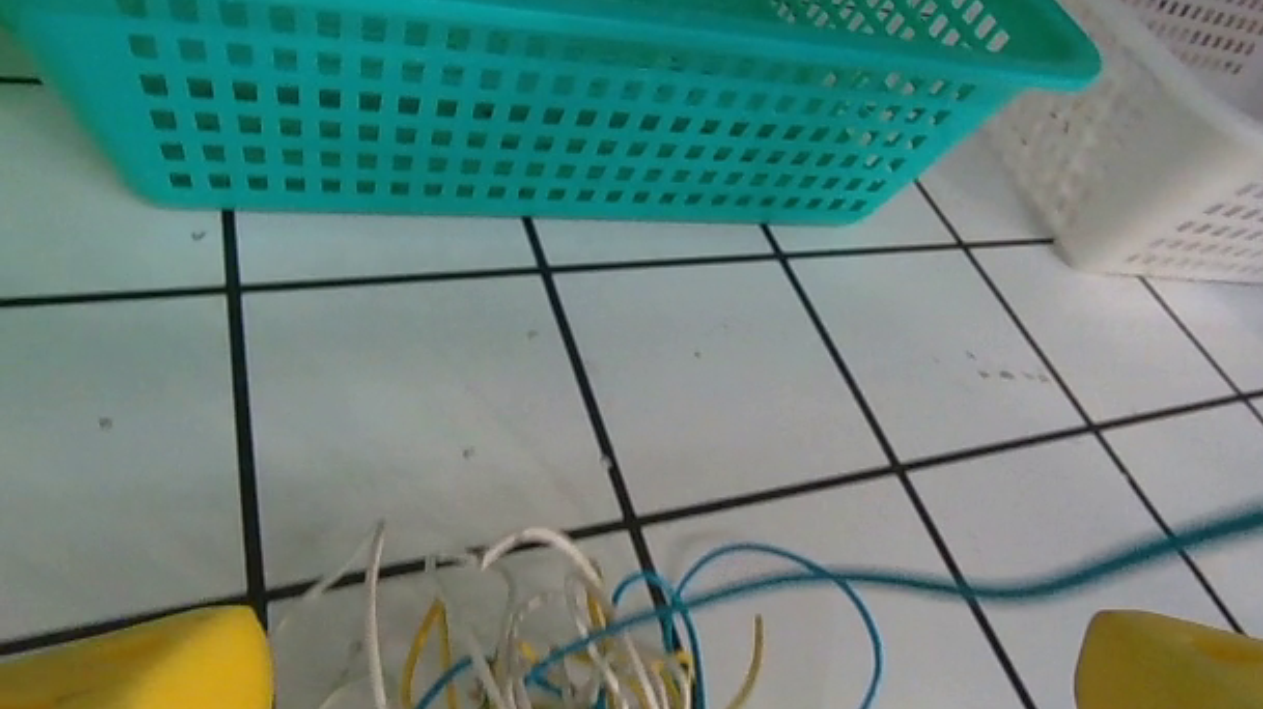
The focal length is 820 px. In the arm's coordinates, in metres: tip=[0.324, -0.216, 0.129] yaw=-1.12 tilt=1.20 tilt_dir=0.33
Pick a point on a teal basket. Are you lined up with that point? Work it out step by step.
Teal basket: pixel (685, 36)
Spot straight below the gripper: below the picture
Gap right in the picture ~ 0.008 m
Gap up in the picture ~ 0.166 m
Picture right, in the arm's axes = (cos(yaw), sin(yaw)) = (cos(-1.12), sin(-1.12)) = (0.436, -0.900)
Picture up, in the arm's axes = (-sin(yaw), cos(yaw)) = (0.900, 0.436)
Move = gap right * picture right + gap up * picture up = 0.008 * (0.436, -0.900) + 0.166 * (0.900, 0.436) = (0.153, 0.065) m
Target = tip + move = (0.324, -0.216) + (0.153, 0.065) = (0.477, -0.151) m
Distance to move = sqrt(0.153**2 + 0.065**2) = 0.166 m
Lined up (within 0.02 m)? 0.166 >= 0.02, so no
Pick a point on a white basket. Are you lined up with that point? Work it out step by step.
White basket: pixel (1183, 171)
Spot straight below the gripper: below the picture
Gap right in the picture ~ 0.222 m
Gap up in the picture ~ 0.227 m
Picture right, in the arm's axes = (cos(yaw), sin(yaw)) = (cos(-1.12), sin(-1.12)) = (0.436, -0.900)
Picture up, in the arm's axes = (-sin(yaw), cos(yaw)) = (0.900, 0.436)
Move = gap right * picture right + gap up * picture up = 0.222 * (0.436, -0.900) + 0.227 * (0.900, 0.436) = (0.301, -0.101) m
Target = tip + move = (0.324, -0.216) + (0.301, -0.101) = (0.625, -0.317) m
Distance to move = sqrt(0.301**2 + (-0.101)**2) = 0.317 m
Lined up (within 0.02 m)? 0.317 >= 0.02, so no
